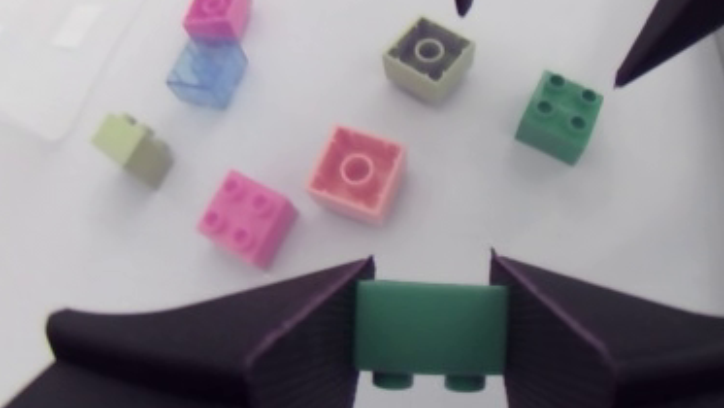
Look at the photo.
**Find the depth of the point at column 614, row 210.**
17.6 centimeters

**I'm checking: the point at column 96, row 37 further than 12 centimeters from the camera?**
yes

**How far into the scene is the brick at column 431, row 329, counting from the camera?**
9.1 centimeters

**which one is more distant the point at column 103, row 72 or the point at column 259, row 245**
the point at column 103, row 72

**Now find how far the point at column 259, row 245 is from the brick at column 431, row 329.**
10.1 centimeters

